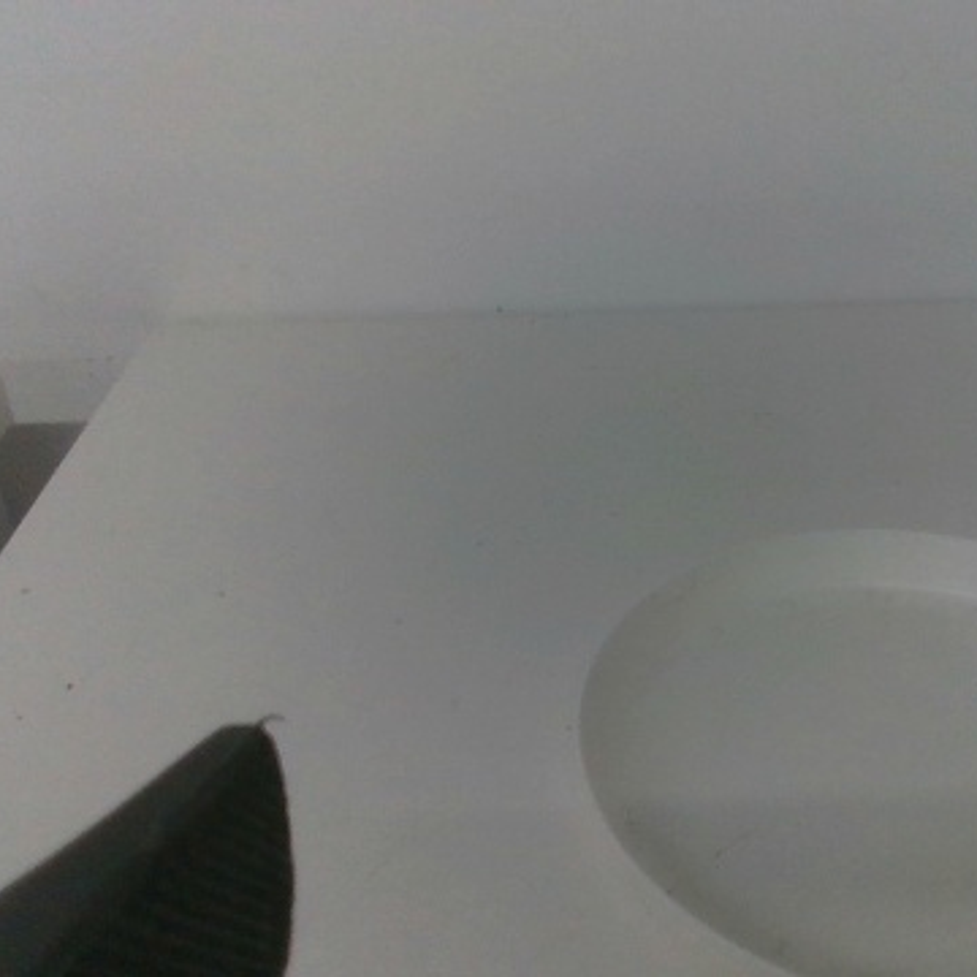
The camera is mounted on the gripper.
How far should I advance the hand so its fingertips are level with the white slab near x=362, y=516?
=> Along where the gripper points, the separation between its tips and the white slab near x=362, y=516 is 341 mm.
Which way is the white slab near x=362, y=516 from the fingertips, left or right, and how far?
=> Lining my fingers up with the white slab near x=362, y=516 takes a sideways move of 105 mm left.
